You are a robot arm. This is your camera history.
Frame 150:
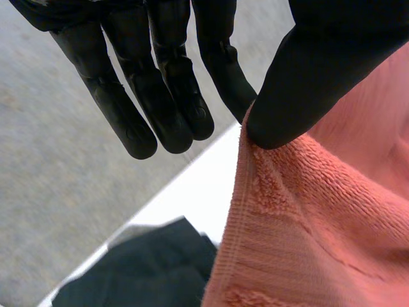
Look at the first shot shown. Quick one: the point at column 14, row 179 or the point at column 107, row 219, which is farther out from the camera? point at column 107, row 219
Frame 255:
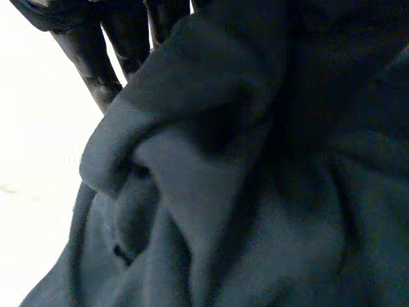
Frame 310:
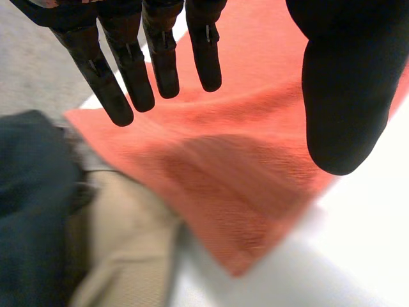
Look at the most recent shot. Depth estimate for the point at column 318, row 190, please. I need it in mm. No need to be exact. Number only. 192
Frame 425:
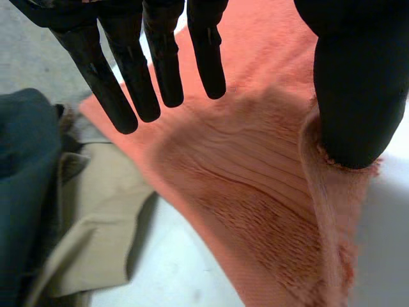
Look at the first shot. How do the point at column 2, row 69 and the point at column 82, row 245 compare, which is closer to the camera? point at column 2, row 69
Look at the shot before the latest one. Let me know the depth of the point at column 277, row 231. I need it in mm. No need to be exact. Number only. 182
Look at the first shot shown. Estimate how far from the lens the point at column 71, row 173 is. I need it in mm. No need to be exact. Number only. 620
